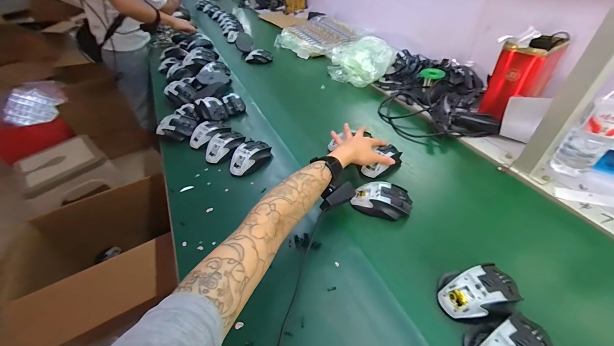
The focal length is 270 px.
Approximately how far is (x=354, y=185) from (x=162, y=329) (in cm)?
43.9

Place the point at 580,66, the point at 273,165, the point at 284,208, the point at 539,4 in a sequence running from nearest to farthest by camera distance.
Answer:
the point at 284,208
the point at 580,66
the point at 273,165
the point at 539,4

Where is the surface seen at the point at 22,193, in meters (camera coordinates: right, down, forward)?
(-1.089, 0.078, 1.026)

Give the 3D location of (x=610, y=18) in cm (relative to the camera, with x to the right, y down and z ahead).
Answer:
(44.6, -22.7, 39.5)

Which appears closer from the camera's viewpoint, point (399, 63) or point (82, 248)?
point (399, 63)

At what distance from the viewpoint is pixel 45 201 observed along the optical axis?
1.088 meters

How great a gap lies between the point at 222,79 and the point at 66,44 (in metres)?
1.453

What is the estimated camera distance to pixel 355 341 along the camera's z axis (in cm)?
36.9

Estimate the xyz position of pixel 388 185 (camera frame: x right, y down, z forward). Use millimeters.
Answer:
(164, 25, 540)

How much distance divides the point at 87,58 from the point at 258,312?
6.901ft

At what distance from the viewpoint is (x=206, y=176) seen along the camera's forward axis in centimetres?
64.3

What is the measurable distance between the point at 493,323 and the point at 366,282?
0.566ft

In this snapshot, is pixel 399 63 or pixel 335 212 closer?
pixel 335 212

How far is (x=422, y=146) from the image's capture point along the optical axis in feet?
2.327

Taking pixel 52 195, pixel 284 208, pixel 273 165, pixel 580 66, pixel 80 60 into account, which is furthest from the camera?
pixel 80 60

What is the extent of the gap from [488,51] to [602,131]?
47.1 cm

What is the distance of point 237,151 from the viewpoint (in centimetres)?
64.3

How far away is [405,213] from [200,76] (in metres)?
0.831

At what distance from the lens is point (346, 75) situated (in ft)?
3.125

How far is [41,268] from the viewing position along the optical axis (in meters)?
1.318

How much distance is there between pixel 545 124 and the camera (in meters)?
0.516

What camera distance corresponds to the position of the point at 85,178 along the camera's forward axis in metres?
1.165

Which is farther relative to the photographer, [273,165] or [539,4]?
[539,4]
